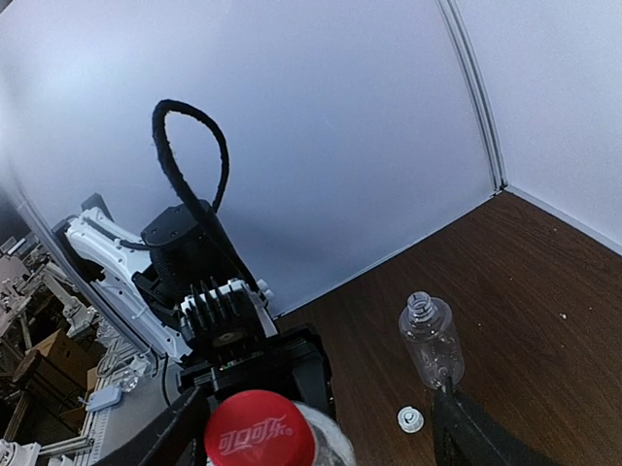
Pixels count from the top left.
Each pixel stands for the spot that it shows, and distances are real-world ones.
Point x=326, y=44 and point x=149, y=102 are 352mm apart.
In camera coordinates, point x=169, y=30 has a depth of 487mm.
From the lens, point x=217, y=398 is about 173mm away.
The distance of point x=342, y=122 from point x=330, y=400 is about 557mm.
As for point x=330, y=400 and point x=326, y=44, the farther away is point x=326, y=44.
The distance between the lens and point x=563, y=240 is 505mm.
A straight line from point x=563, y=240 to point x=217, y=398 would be 628mm long.
